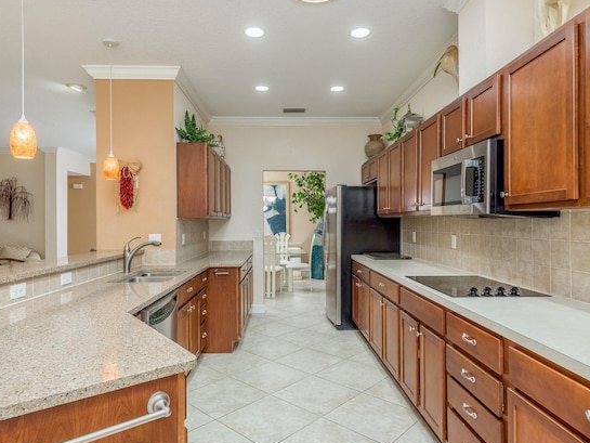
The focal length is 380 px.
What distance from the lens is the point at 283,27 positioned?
9.44 ft

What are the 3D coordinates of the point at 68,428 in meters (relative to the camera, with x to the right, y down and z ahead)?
(-0.61, 0.56, 1.04)

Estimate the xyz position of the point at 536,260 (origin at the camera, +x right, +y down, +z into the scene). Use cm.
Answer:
(138, 22, 213)

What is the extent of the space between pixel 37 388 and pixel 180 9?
251 centimetres

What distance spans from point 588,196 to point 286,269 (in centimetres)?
603

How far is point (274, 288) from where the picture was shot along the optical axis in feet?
21.4

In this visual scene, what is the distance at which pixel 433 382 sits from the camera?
7.13 feet

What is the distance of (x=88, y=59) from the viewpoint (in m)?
3.43

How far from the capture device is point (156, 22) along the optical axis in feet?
9.21

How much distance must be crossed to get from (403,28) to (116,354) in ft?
9.46

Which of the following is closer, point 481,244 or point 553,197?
point 553,197

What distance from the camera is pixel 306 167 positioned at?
5.39 metres

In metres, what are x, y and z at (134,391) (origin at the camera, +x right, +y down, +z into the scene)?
(-0.48, 0.51, 1.14)

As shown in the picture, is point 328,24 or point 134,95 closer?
point 328,24

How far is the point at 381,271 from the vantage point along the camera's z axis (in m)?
3.24

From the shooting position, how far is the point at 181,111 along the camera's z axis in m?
3.97

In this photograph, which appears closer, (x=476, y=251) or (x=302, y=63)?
(x=476, y=251)

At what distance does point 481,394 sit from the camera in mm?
1655

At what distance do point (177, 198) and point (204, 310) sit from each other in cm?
114

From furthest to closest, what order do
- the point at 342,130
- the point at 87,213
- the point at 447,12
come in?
the point at 87,213 > the point at 342,130 > the point at 447,12

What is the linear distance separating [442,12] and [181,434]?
2969mm

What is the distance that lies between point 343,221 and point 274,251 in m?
2.18

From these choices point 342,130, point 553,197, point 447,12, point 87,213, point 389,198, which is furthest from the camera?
point 87,213
